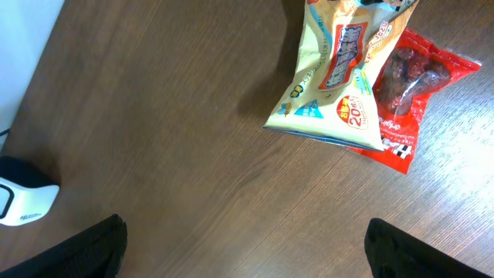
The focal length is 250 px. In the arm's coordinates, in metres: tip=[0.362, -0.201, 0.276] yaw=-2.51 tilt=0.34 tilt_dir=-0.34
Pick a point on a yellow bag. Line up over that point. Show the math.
Yellow bag: at (348, 77)
Where the gripper would land: (283, 134)
Error right in the picture ≈ 0.071 m
Error up in the picture ≈ 0.073 m
Picture right, in the arm's axes = (cos(yaw), sin(yaw)) = (cos(-2.51), sin(-2.51)) = (-0.807, -0.590)
Picture up, in the arm's axes = (-sin(yaw), cos(yaw)) = (0.590, -0.807)
Move = error right × picture right + error up × picture up = 0.071 × (-0.807, -0.590) + 0.073 × (0.590, -0.807) = (-0.014, -0.101) m
Target = tip + move = (0.362, -0.201) + (-0.014, -0.101) = (0.348, -0.302) m
Distance to move = √((-0.014)² + (-0.101)²) = 0.102 m
Already lined up (within 0.02 m)? 0.102 ≥ 0.02, so no
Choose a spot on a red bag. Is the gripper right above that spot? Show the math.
Red bag: at (414, 85)
Where the gripper would land: (283, 134)
Error right in the picture ≈ 0.148 m
Error up in the picture ≈ 0.067 m
Picture right, in the arm's axes = (cos(yaw), sin(yaw)) = (cos(-2.51), sin(-2.51)) = (-0.807, -0.590)
Picture up, in the arm's axes = (-sin(yaw), cos(yaw)) = (0.590, -0.807)
Move = error right × picture right + error up × picture up = 0.148 × (-0.807, -0.590) + 0.067 × (0.590, -0.807) = (-0.080, -0.141) m
Target = tip + move = (0.362, -0.201) + (-0.080, -0.141) = (0.282, -0.342) m
Distance to move = √((-0.080)² + (-0.141)²) = 0.162 m
Lined up (within 0.02 m)? 0.162 ≥ 0.02, so no
